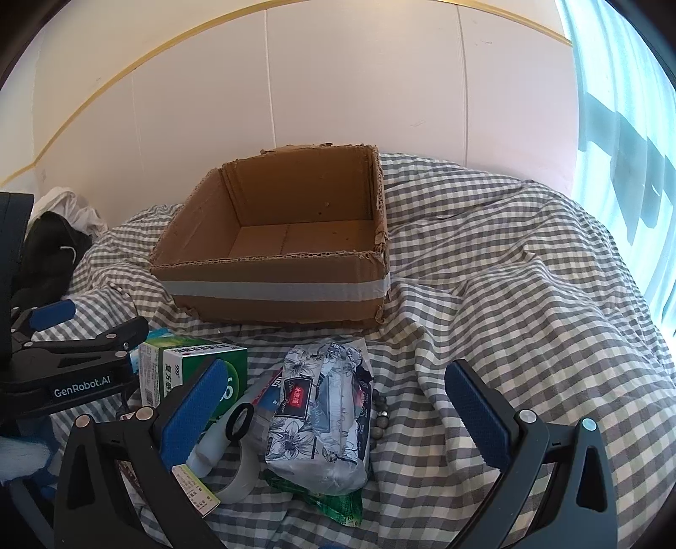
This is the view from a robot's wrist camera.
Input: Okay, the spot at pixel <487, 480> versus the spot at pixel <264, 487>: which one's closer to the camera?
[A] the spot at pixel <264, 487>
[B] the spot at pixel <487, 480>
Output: B
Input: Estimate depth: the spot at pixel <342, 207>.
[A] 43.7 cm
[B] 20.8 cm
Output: A
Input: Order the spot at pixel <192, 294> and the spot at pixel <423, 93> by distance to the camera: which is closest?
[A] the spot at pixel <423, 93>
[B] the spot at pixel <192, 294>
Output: B
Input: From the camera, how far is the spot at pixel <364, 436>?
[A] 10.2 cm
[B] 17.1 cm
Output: B
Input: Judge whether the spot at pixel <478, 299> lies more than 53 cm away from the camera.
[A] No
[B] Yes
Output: A
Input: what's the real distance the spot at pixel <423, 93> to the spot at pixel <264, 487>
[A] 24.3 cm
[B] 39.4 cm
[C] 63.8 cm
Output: C
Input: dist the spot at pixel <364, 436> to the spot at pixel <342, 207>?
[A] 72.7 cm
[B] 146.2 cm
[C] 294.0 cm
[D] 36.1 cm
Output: D
